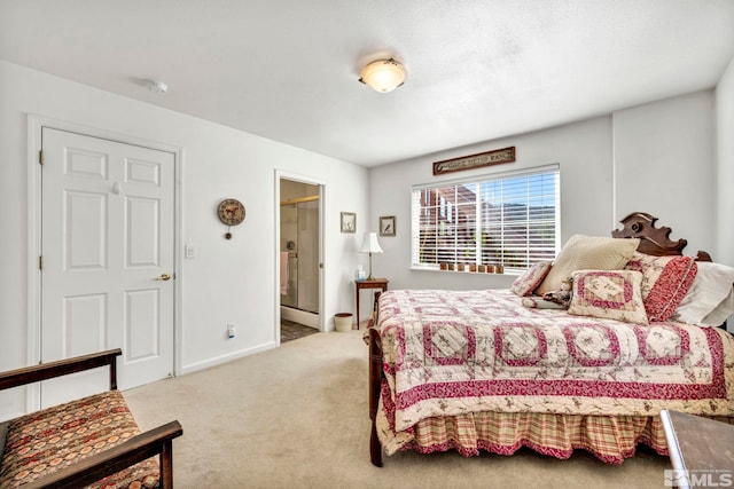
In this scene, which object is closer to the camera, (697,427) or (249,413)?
(697,427)

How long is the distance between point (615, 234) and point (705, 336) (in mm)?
1238

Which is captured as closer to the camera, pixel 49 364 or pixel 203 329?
pixel 49 364

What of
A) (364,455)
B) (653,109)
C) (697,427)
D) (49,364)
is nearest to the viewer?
(697,427)

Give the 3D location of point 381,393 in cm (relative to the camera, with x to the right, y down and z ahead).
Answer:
(8, 81, 168)

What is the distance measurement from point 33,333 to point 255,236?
185 cm

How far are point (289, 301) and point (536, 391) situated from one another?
4.06 meters

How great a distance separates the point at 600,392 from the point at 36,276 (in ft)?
11.8

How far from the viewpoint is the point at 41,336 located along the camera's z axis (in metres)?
2.18

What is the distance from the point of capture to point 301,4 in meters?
1.57

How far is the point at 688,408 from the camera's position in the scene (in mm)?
1583

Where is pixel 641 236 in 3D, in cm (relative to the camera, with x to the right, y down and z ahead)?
(214, -6, 240)

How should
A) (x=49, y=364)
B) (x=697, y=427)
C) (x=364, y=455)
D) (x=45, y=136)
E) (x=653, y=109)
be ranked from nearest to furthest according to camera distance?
(x=697, y=427) < (x=49, y=364) < (x=364, y=455) < (x=45, y=136) < (x=653, y=109)

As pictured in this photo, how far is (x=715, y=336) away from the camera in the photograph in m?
1.60

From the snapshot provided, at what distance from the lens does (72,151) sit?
2.32 meters

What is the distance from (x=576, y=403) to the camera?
1599 mm

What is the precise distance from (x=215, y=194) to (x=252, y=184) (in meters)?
0.43

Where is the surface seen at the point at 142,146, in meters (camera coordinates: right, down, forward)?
(-1.94, -0.85, 2.66)

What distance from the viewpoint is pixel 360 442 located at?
6.13 ft

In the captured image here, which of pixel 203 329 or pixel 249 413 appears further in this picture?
pixel 203 329

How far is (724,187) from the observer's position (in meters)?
2.25

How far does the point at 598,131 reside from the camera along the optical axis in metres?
3.03

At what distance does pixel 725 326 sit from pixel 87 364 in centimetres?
382
